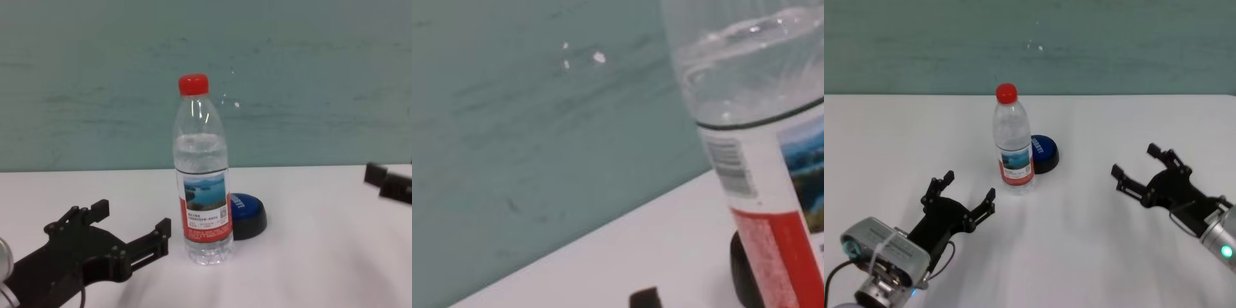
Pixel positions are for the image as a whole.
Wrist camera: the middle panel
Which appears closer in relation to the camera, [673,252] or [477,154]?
[673,252]

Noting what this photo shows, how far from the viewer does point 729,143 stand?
25.5 centimetres

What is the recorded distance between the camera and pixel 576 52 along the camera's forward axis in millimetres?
529

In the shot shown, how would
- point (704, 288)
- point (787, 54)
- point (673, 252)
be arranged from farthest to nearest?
point (673, 252) > point (704, 288) > point (787, 54)

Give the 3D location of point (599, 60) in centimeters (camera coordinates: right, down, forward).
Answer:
(-1.4, -7.2, 53.7)

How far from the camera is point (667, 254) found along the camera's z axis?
46.8cm

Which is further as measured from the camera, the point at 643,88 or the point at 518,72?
the point at 643,88

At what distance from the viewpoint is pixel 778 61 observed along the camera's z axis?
0.776ft

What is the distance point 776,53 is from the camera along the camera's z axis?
0.773ft

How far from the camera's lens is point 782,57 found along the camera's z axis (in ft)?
0.774

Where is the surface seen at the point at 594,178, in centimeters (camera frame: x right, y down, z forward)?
(-1.8, 1.9, 54.9)

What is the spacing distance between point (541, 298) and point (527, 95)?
147 mm

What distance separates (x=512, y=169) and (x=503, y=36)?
97mm

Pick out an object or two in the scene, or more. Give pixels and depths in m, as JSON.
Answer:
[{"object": "bottle", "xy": [791, 145], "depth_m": 0.244}]

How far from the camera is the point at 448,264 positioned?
516mm

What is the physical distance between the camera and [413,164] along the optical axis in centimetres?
49.7

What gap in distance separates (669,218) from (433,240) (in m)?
0.171

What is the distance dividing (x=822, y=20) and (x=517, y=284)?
33.7cm
